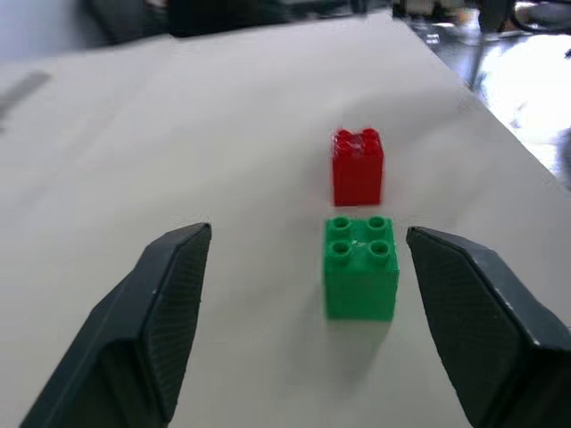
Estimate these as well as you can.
(1) the red cube @ (358, 168) how wide
Solution: About 3.3 centimeters
(2) What is the length of the red cube @ (358, 168) at its widest or tallest, whichever is longer?
Solution: About 5.0 centimeters
(3) Who's closer to the camera, the green cube @ (361, 267) or the red cube @ (358, 168)?
Solution: The green cube
